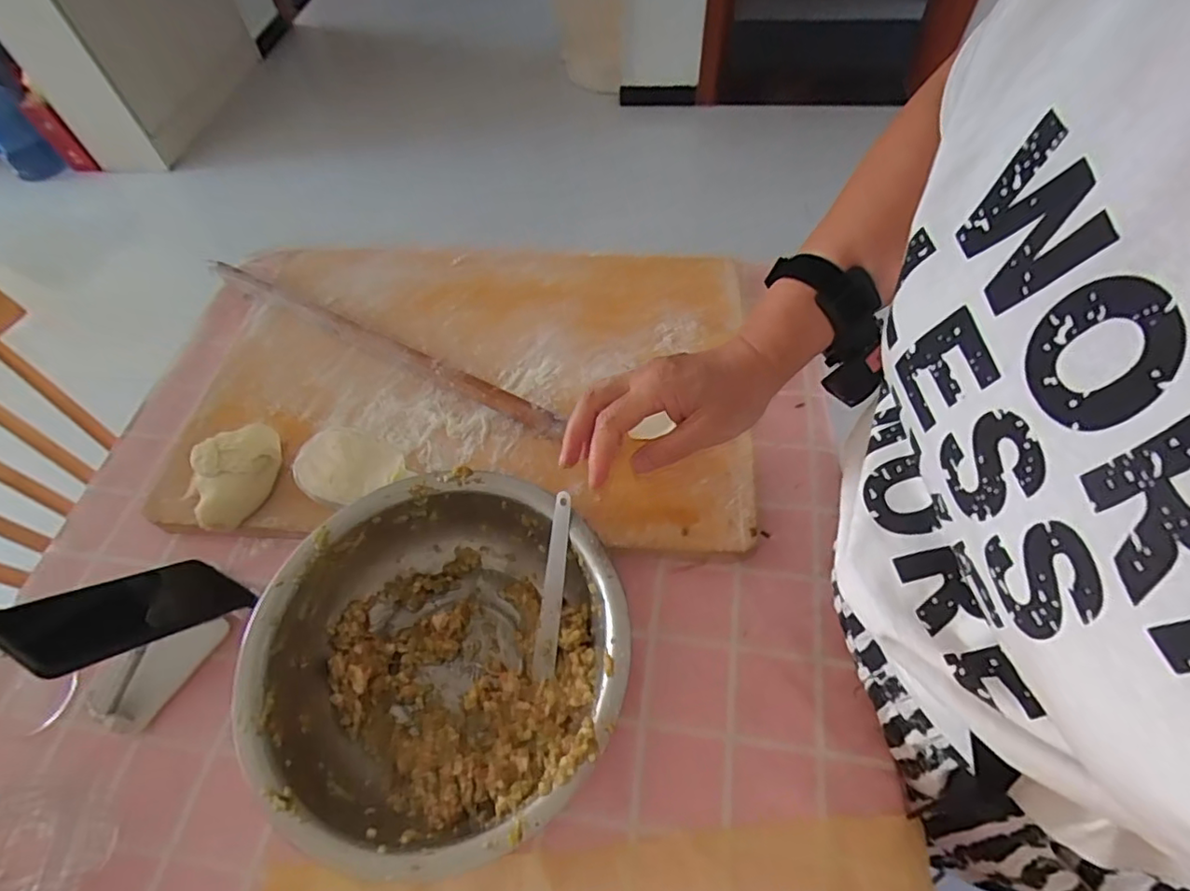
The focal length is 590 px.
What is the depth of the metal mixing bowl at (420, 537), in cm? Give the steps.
Opposite edges: (430, 474), (430, 879)
Physical size ~ 31.7 cm
Size in the image = 879 - 474 = 405 px
Depth = focal length * physical size / size in the image = 590 * 31.7 / 405 = 46.2 cm
